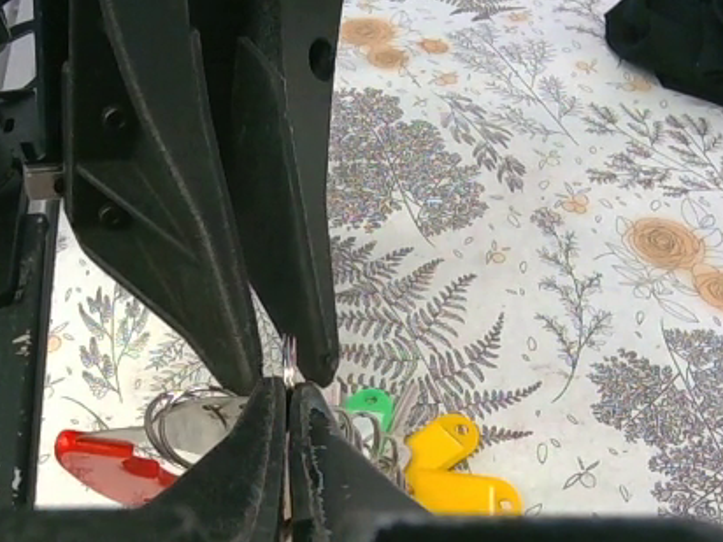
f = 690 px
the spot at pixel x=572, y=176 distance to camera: 0.43 m
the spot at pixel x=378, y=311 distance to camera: 0.35 m
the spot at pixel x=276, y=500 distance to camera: 0.08 m
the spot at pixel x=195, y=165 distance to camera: 0.15 m
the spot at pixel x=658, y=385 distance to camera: 0.33 m
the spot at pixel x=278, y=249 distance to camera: 0.17 m
